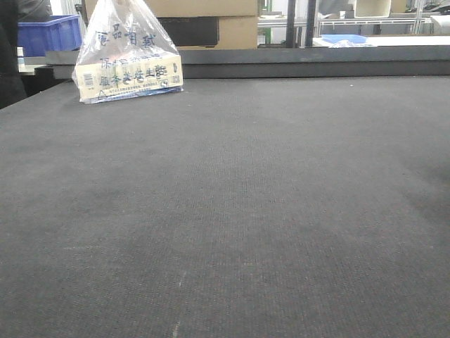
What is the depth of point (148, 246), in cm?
30.0
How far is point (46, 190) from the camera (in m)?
0.400
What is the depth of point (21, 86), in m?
1.201
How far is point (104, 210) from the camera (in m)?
0.357
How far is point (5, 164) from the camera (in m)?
0.475
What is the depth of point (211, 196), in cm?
38.2
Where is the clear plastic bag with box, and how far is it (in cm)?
(117, 60), 76.7 cm
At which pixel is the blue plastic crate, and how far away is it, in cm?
(60, 33), 181.5 cm
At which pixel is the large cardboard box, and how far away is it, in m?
(238, 20), 0.974 m
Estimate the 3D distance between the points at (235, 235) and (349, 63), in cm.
80.8
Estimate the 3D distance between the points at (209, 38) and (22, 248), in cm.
83.4
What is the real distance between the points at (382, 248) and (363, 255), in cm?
2.0
